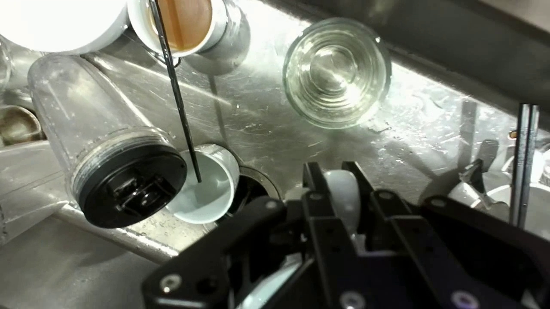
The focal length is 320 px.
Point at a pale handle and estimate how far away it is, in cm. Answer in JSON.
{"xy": [343, 193], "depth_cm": 14.0}
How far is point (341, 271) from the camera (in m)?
0.076
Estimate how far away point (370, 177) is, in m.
0.400
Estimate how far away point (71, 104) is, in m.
0.306
